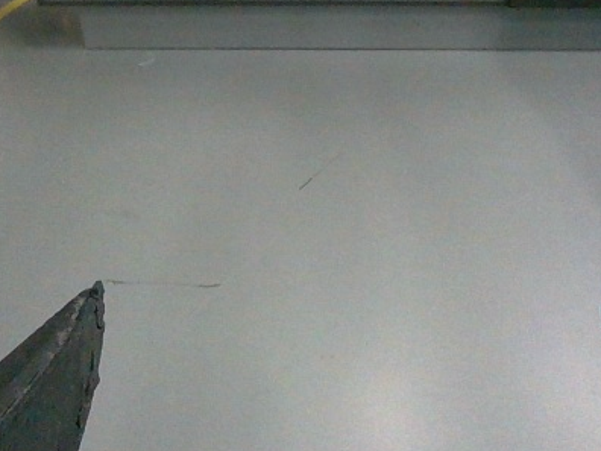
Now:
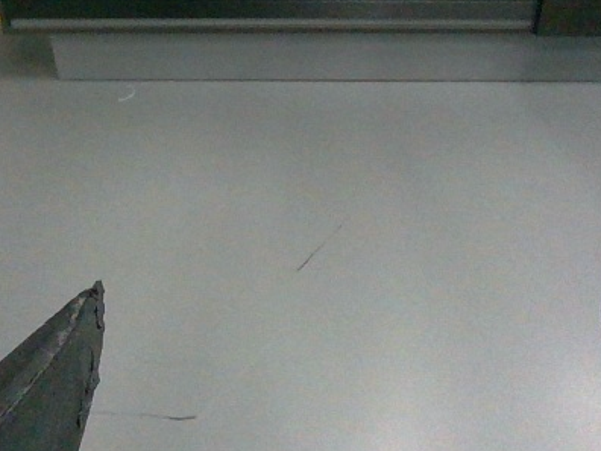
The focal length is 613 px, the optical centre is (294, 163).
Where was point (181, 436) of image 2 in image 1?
[203, 306]
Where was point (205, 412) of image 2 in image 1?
[222, 290]
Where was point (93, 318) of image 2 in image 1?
on the gripper
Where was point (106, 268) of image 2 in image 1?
[136, 193]
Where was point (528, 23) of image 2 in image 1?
out of view
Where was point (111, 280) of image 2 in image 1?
[140, 201]
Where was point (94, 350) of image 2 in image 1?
on the gripper
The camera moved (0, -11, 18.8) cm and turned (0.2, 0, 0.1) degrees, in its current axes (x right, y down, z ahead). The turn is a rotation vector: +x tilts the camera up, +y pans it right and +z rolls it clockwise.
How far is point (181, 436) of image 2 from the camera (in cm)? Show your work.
In image 1: (203, 306)
Lens distortion: small
With the camera's turn undone = (203, 306) rotated by (-0.2, 0, -0.1) degrees = (203, 308)
Disparity in y = 308 - 436 = -128 px
Pixels from centre = 308 - 163 = 145 px
Depth = (focal length · move down - pixels from centre · move ahead) / disparity = (613 · (-11) - 145 · 18.8) / (-128) = (-6743 - 2726) / (-128) = -9469 / (-128) = 74.0 cm
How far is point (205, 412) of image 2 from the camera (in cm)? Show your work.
In image 1: (222, 290)
Lens distortion: small
With the camera's turn undone = (222, 290) rotated by (-0.2, 0, -0.1) degrees = (222, 292)
Disparity in y = 292 - 412 = -120 px
Pixels from centre = 292 - 163 = 129 px
Depth = (focal length · move down - pixels from centre · move ahead) / disparity = (613 · (-11) - 129 · 18.8) / (-120) = (-6743 - 2425.2) / (-120) = -9168.2 / (-120) = 76.4 cm
